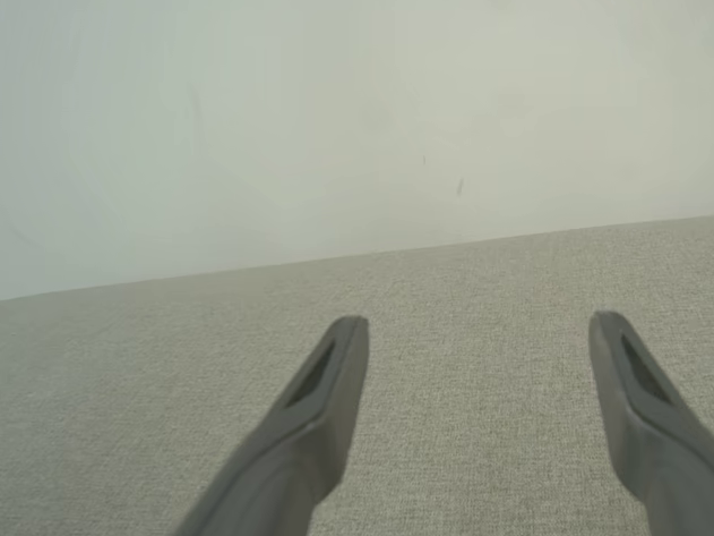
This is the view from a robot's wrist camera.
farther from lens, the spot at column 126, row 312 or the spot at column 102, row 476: the spot at column 126, row 312
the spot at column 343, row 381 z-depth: 0.09m
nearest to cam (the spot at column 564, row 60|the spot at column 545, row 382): the spot at column 545, row 382
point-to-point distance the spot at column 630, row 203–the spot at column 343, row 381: 0.57m
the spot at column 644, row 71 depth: 0.51m
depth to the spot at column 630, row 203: 0.57m
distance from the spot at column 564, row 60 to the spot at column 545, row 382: 0.40m
